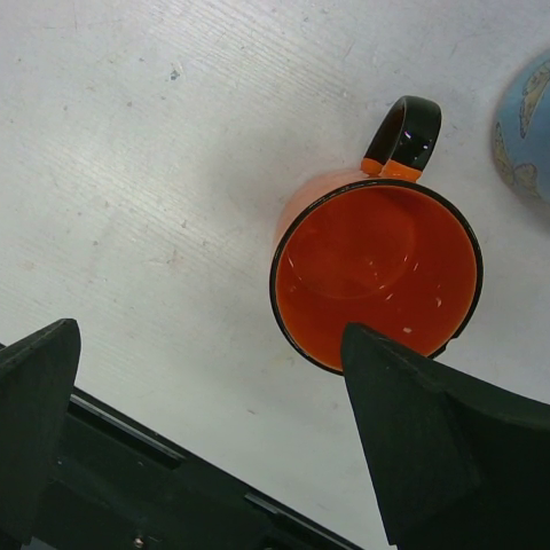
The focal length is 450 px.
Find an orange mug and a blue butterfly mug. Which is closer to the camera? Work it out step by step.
Orange mug: at (376, 275), depth ≈ 26.9 cm
Blue butterfly mug: at (548, 138), depth ≈ 18.8 cm
Comparison: 18.8 < 26.9
Answer: blue butterfly mug
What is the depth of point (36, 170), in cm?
28.0
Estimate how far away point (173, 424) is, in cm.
32.7
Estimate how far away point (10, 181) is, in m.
0.28
